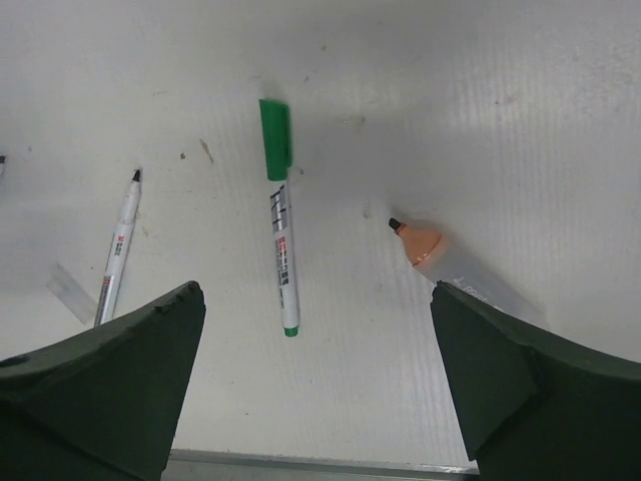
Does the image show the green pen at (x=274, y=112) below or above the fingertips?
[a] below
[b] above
[b]
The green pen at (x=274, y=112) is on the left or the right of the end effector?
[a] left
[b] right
[a]
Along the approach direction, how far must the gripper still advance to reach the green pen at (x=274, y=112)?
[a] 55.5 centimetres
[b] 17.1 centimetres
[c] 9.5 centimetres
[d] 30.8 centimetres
[c]
